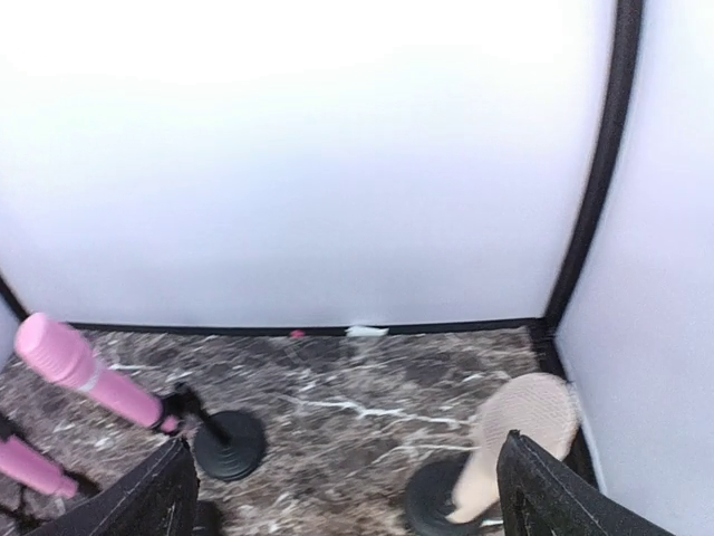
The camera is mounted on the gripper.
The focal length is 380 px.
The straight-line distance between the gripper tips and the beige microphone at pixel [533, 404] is 0.108 m.
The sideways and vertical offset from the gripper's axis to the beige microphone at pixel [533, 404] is 0.087 m right and 0.038 m down.
